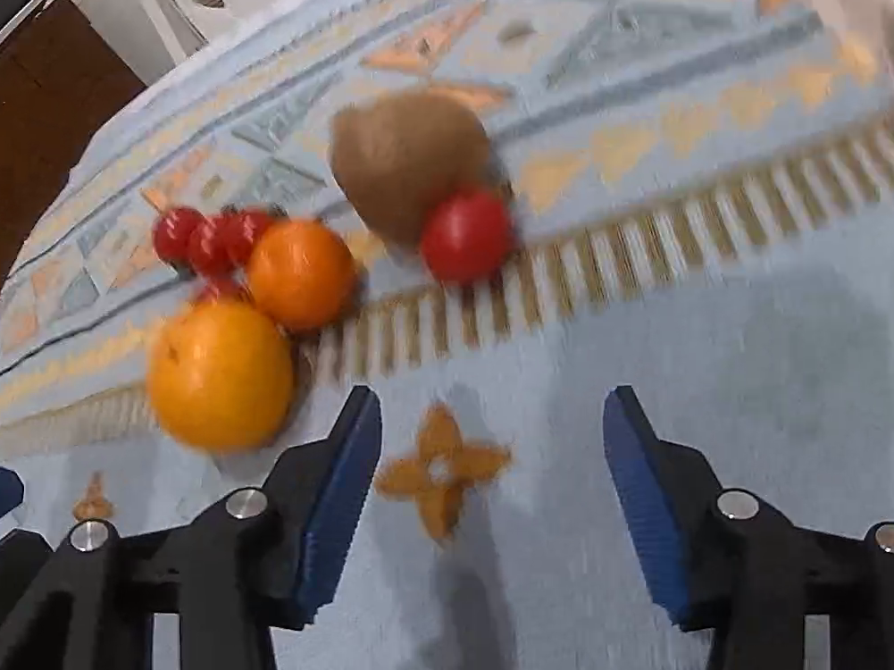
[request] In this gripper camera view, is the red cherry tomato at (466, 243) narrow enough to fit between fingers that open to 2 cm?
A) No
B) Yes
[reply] A)
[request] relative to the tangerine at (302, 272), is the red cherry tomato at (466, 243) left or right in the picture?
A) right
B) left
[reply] A)
